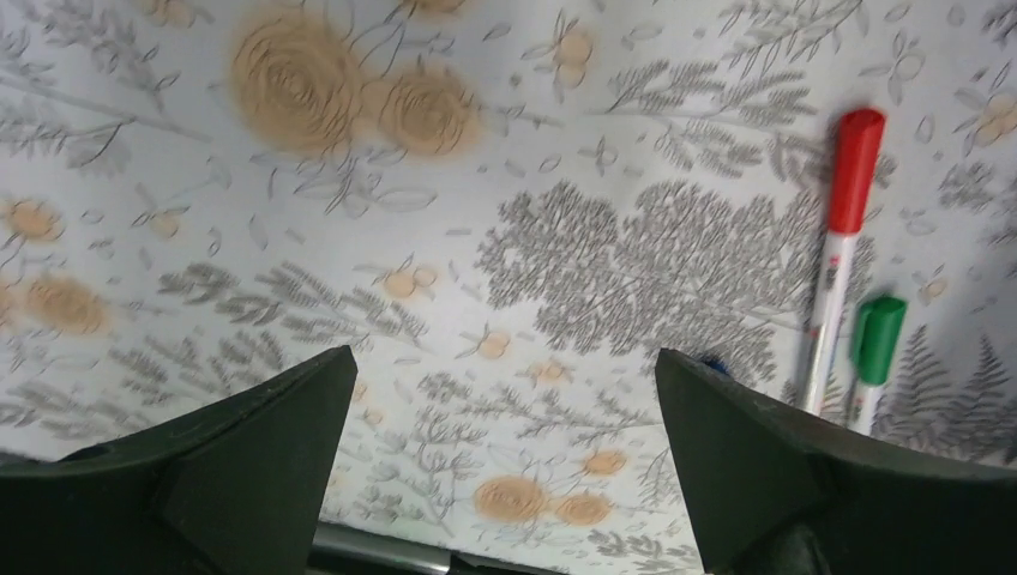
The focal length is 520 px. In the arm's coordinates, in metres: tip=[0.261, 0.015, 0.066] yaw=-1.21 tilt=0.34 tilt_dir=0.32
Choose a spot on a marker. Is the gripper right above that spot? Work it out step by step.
Marker: pixel (880, 314)
Going straight down, the gripper lands at: (503, 264)
Gap right in the image ≈ 0.149 m
Gap up in the image ≈ -0.018 m
Image right, in the arm's axes = (cos(yaw), sin(yaw)) = (cos(-1.21), sin(-1.21)) = (0.353, -0.936)
Image up, in the arm's axes = (-sin(yaw), cos(yaw)) = (0.936, 0.353)
Move = gap right × image right + gap up × image up = 0.149 × (0.353, -0.936) + (-0.018) × (0.936, 0.353) = (0.036, -0.146) m
New position = tip + move = (0.261, 0.015) + (0.036, -0.146) = (0.297, -0.131) m
Length of the move = √(0.036² + (-0.146)²) = 0.150 m
Lined up (within 0.02 m)? 0.150 ≥ 0.02, so no
